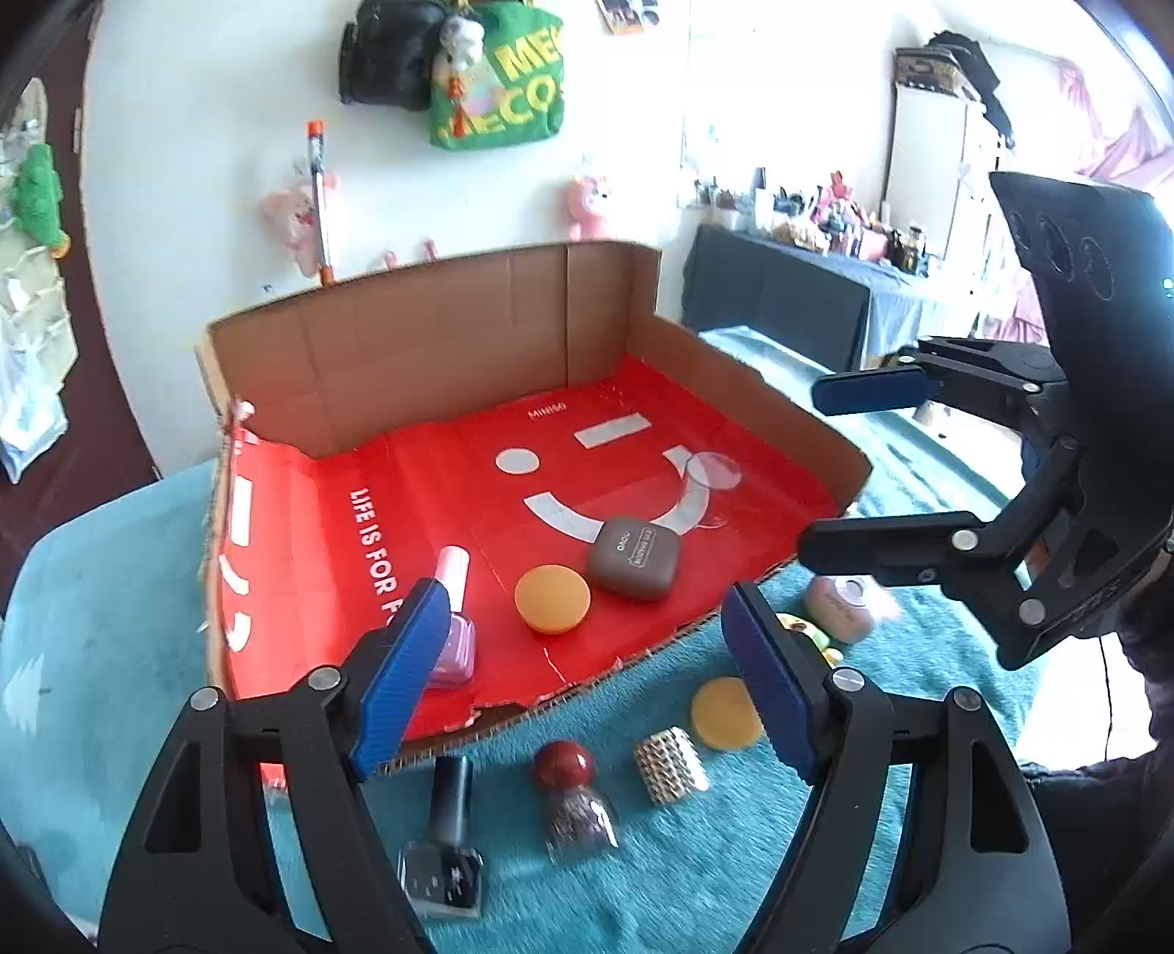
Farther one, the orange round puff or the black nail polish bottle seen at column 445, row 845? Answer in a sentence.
It's the orange round puff.
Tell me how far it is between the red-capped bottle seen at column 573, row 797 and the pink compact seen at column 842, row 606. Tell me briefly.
About 17.0 centimeters, straight-line.
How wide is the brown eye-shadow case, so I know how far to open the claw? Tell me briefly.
Maybe 4.8 centimeters.
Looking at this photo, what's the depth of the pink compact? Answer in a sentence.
It's about 21.1 centimeters away.
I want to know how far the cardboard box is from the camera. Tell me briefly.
About 32.7 centimeters from the camera.
